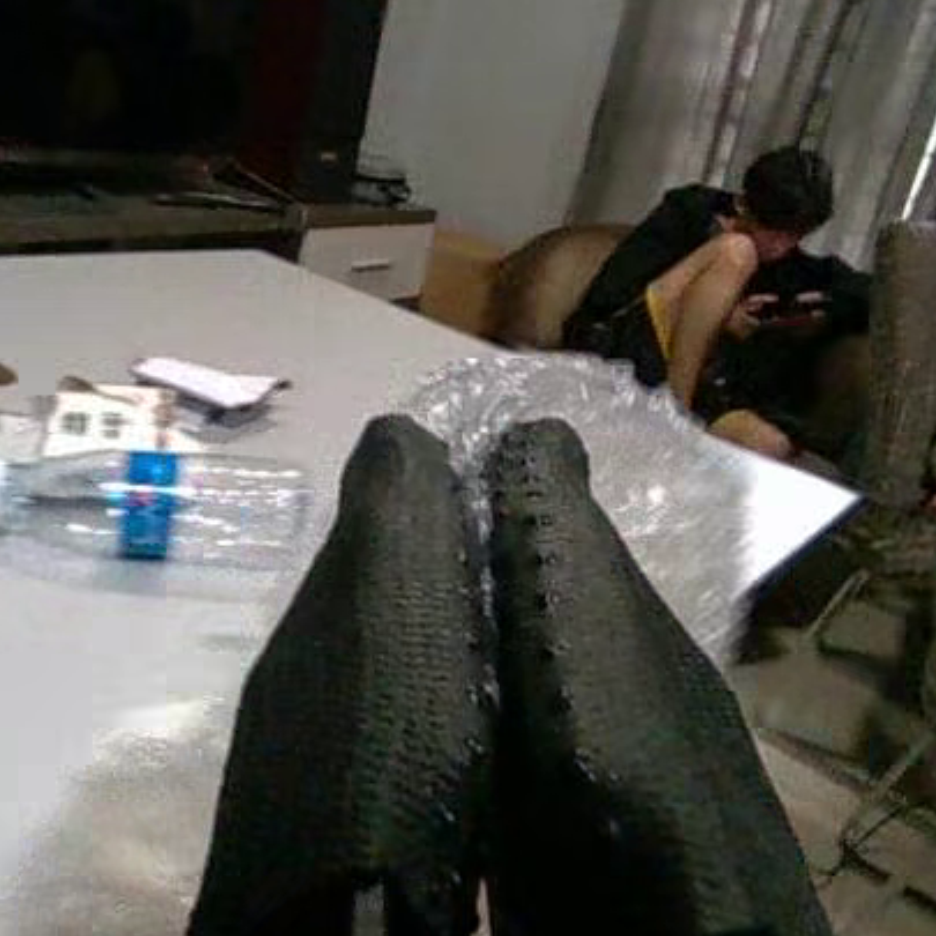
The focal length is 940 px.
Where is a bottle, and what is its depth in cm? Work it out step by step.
Pixel: (220, 509)
Opposite edges: (135, 558), (142, 452)
Size in the image = √((142 − 135)² + (558 − 452)²) = 106 px
Physical size ≈ 5.0 cm
Distance = focal length × physical size ÷ size in the image = 940 × 5.0 ÷ 106 = 44.3 cm
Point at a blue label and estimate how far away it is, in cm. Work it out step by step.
Pixel: (149, 500)
Opposite edges: (142, 557), (154, 454)
Size in the image = √((154 − 142)² + (557 − 454)²) = 104 px
Physical size ≈ 4.8 cm
Distance = focal length × physical size ÷ size in the image = 940 × 4.8 ÷ 104 = 43.4 cm
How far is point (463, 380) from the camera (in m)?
0.119
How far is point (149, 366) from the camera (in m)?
0.592
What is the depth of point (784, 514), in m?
0.646
